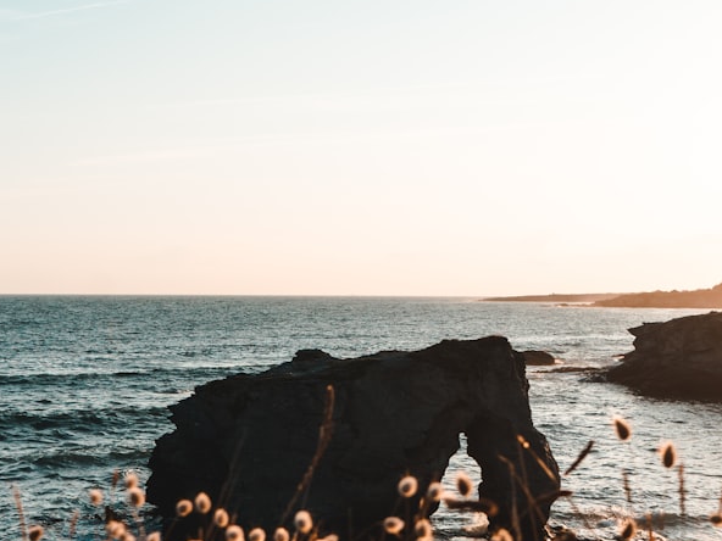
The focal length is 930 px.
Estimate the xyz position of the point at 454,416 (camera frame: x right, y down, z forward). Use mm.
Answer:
(1989, 3106, 19772)

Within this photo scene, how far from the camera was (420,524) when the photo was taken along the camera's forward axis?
16.7 ft

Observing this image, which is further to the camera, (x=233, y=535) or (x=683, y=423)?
(x=683, y=423)

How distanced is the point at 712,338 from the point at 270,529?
142 feet

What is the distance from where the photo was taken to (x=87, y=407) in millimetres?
44663

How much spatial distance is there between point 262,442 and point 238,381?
88.2 inches

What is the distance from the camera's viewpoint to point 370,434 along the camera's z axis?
742 inches

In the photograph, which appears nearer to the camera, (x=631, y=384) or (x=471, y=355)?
(x=471, y=355)

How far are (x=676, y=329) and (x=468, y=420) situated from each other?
137 feet

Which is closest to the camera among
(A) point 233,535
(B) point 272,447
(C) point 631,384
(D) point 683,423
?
(A) point 233,535

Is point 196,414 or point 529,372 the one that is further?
point 529,372

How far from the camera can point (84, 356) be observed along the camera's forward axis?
7777 cm

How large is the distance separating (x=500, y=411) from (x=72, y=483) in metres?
14.3

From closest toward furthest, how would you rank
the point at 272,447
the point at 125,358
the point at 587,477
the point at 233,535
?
the point at 233,535, the point at 272,447, the point at 587,477, the point at 125,358

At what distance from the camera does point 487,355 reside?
67.0 feet

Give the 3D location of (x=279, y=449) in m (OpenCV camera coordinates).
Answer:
(-1.62, 3.58, 18.68)

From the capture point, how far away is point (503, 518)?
66.8 ft

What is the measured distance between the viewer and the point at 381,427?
62.0 feet

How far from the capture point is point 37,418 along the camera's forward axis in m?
40.6

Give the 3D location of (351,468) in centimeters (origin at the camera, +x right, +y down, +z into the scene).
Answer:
(-18, 393, 1846)

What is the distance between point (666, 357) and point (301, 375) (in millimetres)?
42821

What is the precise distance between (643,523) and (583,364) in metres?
53.9

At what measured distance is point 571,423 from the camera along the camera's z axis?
134 feet
